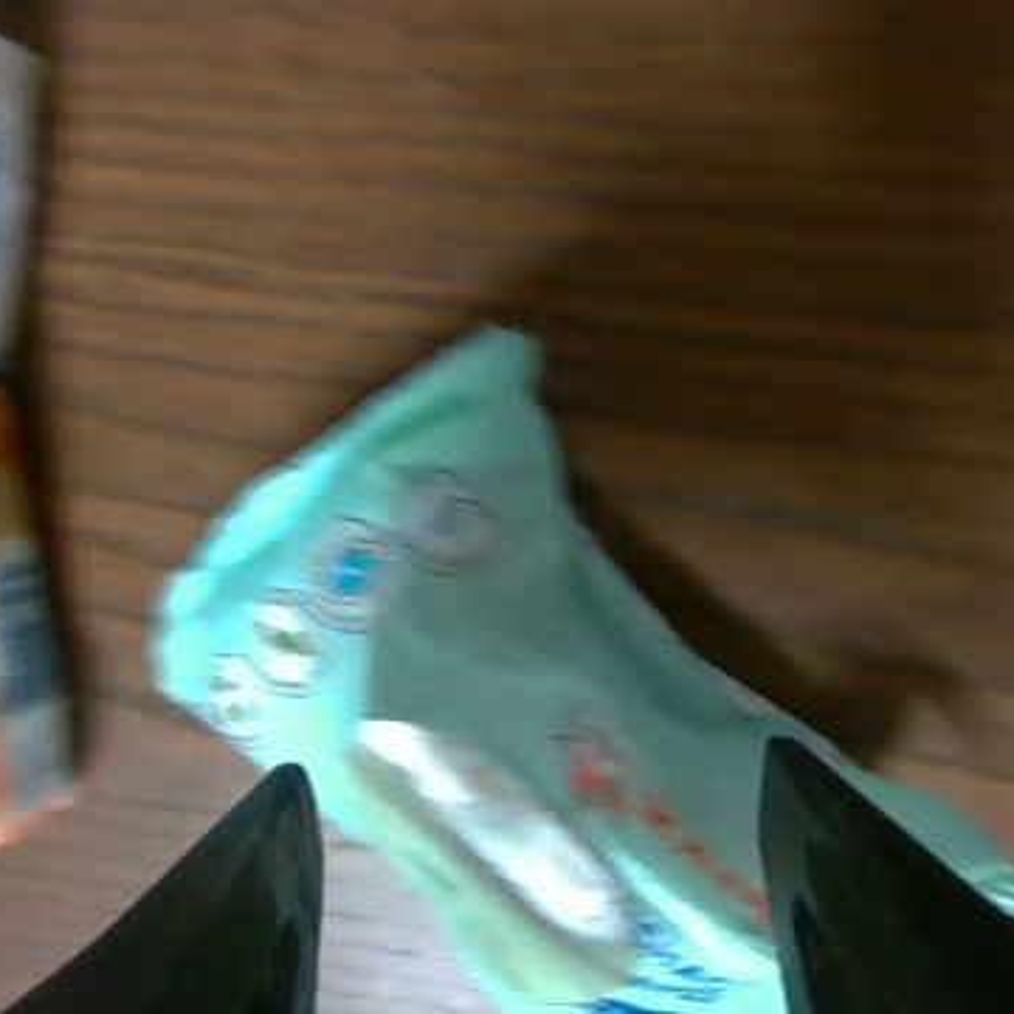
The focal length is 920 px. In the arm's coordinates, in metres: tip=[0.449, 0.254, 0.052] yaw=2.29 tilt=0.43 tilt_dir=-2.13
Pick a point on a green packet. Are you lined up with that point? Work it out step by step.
Green packet: pixel (421, 646)
Where the gripper would land: (531, 789)
Offset right in the picture ≈ -0.015 m
Offset up in the picture ≈ 0.017 m
Picture right, in the arm's axes = (cos(yaw), sin(yaw)) = (cos(2.29), sin(2.29)) = (-0.659, 0.752)
Picture up, in the arm's axes = (-sin(yaw), cos(yaw)) = (-0.752, -0.659)
Move = offset right × picture right + offset up × picture up = -0.015 × (-0.659, 0.752) + 0.017 × (-0.752, -0.659) = (-0.003, -0.022) m
New position = tip + move = (0.449, 0.254) + (-0.003, -0.022) = (0.446, 0.232) m
Length of the move = √((-0.003)² + (-0.022)²) = 0.022 m
Lined up (within 0.02 m)? 0.022 ≥ 0.02, so no
